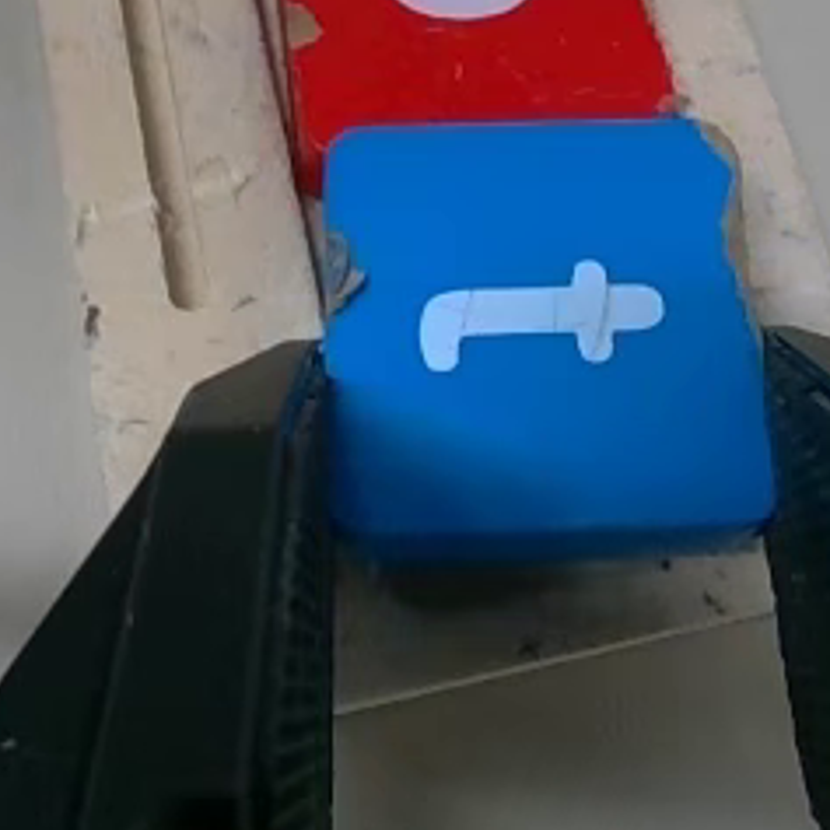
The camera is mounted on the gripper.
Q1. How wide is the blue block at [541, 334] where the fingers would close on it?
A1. Probably around 2.9cm.

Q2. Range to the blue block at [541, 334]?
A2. Estimated at 9.2cm.

